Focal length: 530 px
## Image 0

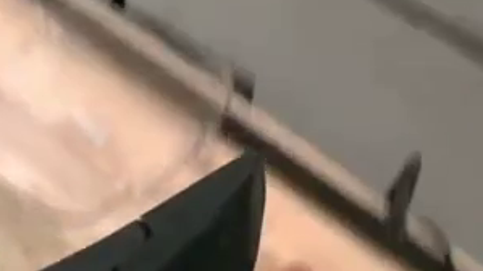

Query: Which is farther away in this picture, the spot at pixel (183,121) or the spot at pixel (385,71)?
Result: the spot at pixel (385,71)
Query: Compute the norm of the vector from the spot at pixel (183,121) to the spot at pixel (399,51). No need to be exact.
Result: around 158 cm
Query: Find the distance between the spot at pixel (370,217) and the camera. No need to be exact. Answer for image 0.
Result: around 48 cm
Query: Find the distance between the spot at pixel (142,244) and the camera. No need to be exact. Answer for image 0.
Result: around 7 cm
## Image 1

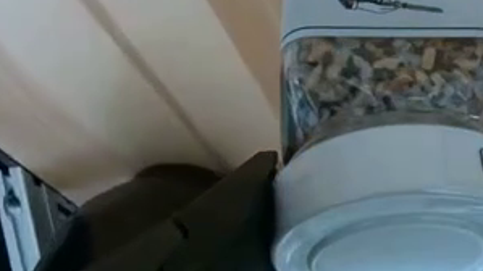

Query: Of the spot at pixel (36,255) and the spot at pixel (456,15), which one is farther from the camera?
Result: the spot at pixel (36,255)
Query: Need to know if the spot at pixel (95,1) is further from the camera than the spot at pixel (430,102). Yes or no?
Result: yes
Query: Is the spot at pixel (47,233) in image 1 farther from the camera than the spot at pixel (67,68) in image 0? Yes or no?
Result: no
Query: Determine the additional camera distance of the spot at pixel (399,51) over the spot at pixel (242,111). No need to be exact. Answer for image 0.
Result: around 140 cm
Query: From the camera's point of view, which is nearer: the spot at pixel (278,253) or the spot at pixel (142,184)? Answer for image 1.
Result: the spot at pixel (278,253)
